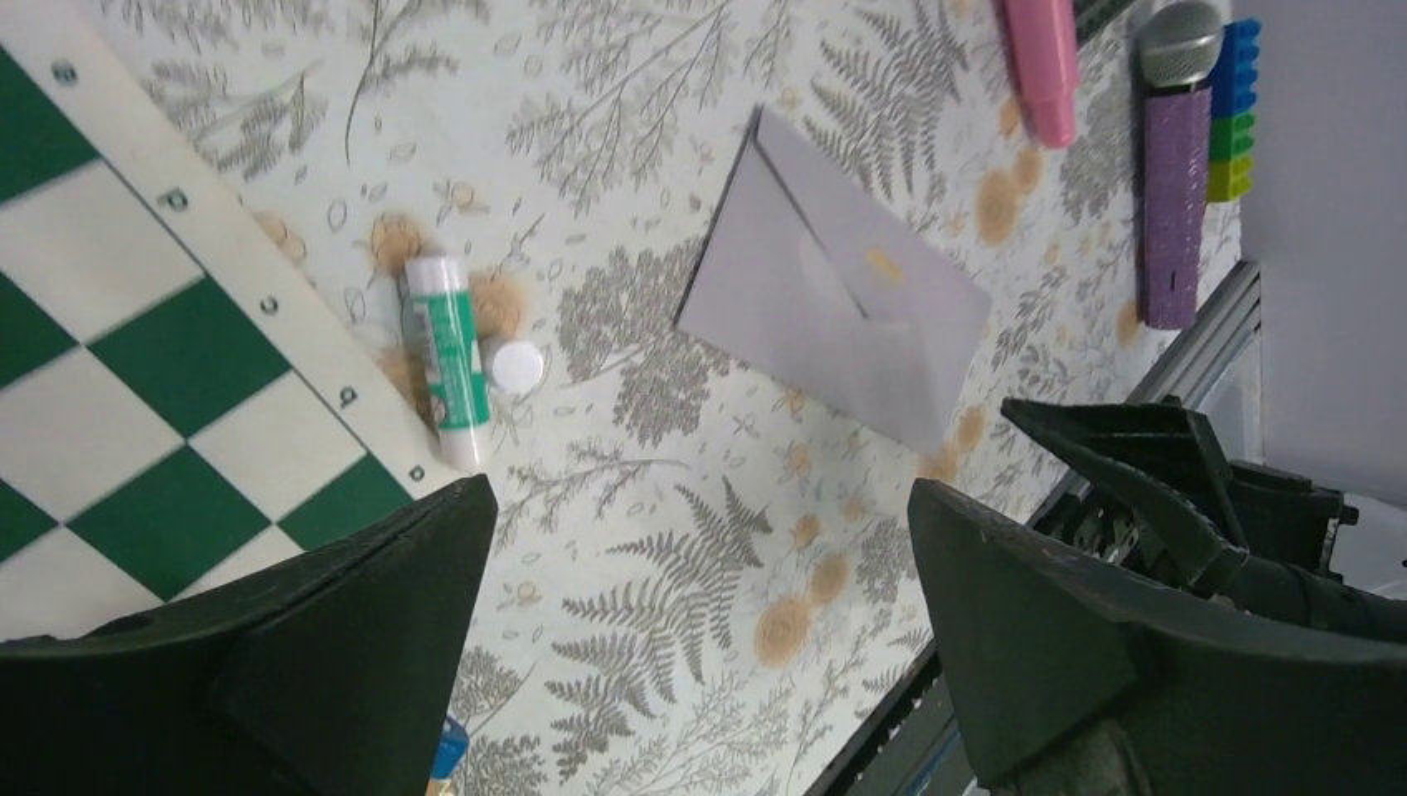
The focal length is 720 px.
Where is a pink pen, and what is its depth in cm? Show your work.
Pixel: (1047, 78)
Edges: (1017, 75), (1077, 70)
Apparent span = √((1077 − 1017)² + (75 − 70)²) = 60 px
Actual span ≈ 3.3 cm
Depth = focal length × actual span / apparent span = 720 × 3.3 / 60 = 39.6 cm
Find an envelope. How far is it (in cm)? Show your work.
Pixel: (828, 297)
Edges: (794, 387), (886, 210)
Apparent span = √((886 − 794)² + (387 − 210)²) = 199 px
Actual span ≈ 11.1 cm
Depth = focal length × actual span / apparent span = 720 × 11.1 / 199 = 40.2 cm
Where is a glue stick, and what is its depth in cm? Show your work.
Pixel: (437, 274)
Edges: (426, 369), (479, 359)
Apparent span = √((479 − 426)² + (369 − 359)²) = 54 px
Actual span ≈ 1.8 cm
Depth = focal length × actual span / apparent span = 720 × 1.8 / 54 = 24.0 cm
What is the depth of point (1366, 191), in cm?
63.5
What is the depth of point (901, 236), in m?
0.399
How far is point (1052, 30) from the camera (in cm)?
40.5
